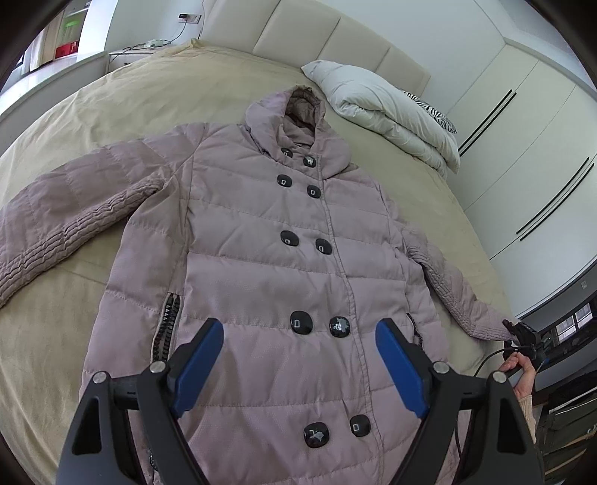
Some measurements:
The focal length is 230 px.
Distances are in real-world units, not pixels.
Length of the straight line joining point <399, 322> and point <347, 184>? ~0.273 m
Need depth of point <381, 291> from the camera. ~0.304 m
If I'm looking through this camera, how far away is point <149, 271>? ~0.183 m
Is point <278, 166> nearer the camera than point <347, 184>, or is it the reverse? point <278, 166>
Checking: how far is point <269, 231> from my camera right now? ~0.279 m
